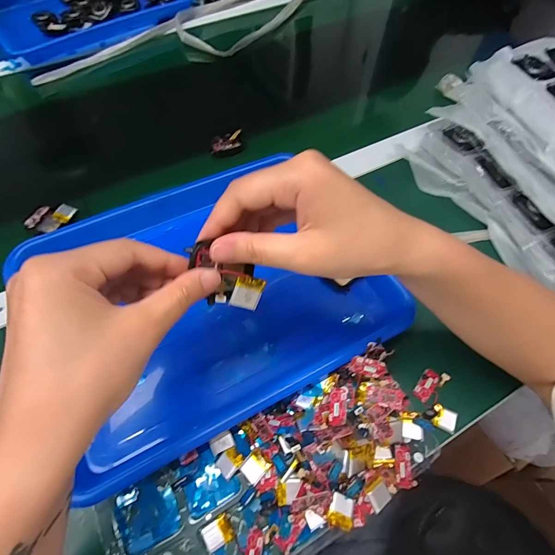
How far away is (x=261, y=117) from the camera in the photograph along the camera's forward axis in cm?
195.3

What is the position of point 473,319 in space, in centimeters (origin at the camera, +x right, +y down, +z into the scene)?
(14.2, 3.1, 24.9)

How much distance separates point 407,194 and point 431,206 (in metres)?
0.04

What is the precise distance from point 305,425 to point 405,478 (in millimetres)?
89

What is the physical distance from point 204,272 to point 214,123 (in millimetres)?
1965

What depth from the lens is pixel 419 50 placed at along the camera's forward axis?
1.02 metres

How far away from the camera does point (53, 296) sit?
0.14 metres

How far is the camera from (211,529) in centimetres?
26.2

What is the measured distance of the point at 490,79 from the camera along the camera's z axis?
0.38 meters

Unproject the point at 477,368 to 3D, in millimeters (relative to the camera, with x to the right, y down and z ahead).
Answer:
(184, 83, 315)

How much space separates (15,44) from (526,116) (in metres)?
0.73

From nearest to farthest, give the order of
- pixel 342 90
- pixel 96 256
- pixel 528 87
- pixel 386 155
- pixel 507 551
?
pixel 96 256, pixel 507 551, pixel 528 87, pixel 386 155, pixel 342 90

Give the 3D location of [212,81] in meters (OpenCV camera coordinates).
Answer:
(-0.348, -1.045, 1.827)

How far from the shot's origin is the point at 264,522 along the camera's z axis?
0.27 meters

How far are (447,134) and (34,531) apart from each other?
0.52 meters

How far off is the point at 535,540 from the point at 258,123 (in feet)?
6.67

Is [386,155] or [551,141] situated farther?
[386,155]

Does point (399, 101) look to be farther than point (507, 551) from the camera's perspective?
Yes

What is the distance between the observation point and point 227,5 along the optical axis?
0.63 meters

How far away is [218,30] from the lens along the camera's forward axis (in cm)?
65.1

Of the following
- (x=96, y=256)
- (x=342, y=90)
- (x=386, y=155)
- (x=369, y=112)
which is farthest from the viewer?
(x=342, y=90)

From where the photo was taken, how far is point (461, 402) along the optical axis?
311mm
